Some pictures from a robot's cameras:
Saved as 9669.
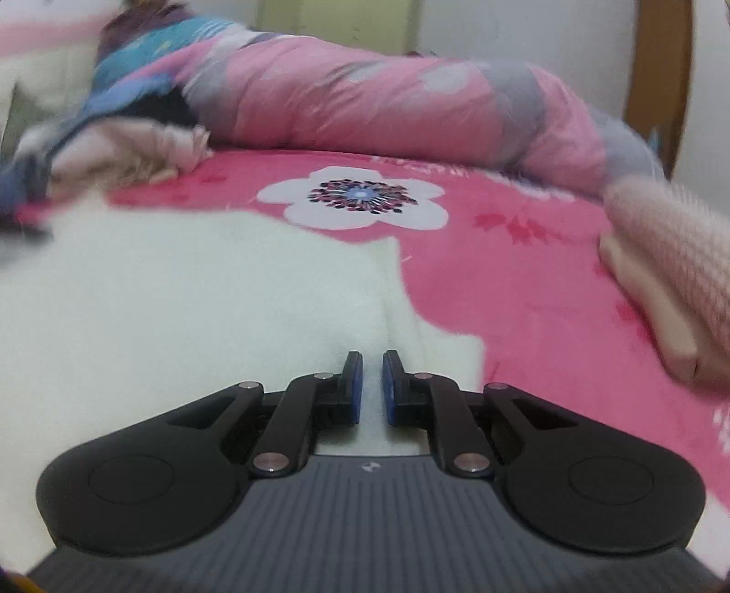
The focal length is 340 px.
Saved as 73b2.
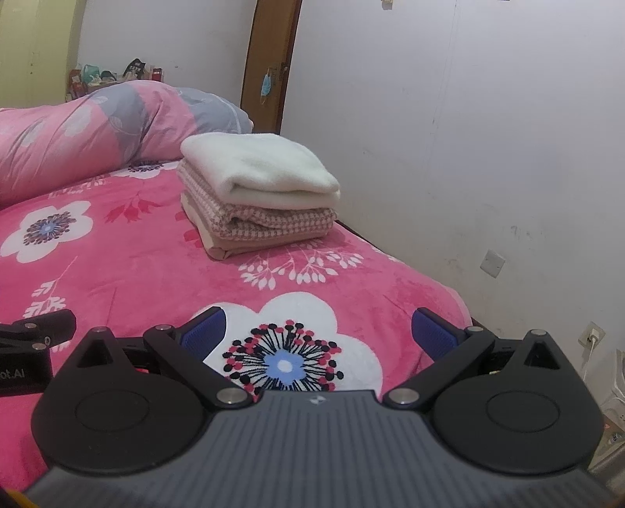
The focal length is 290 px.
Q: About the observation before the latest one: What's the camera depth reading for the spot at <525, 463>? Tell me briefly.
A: Roughly 0.052 metres.
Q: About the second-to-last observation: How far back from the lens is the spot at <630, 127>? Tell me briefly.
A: The spot at <630, 127> sits about 1.607 metres away.
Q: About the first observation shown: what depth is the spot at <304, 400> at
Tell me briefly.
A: Close to 0.080 metres.
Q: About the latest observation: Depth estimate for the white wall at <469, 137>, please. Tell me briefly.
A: Around 0.938 metres.
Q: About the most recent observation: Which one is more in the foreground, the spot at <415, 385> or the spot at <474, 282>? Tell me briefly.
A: The spot at <415, 385> is closer.
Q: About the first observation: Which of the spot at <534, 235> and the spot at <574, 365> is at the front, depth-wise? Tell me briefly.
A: The spot at <574, 365> sits closer.
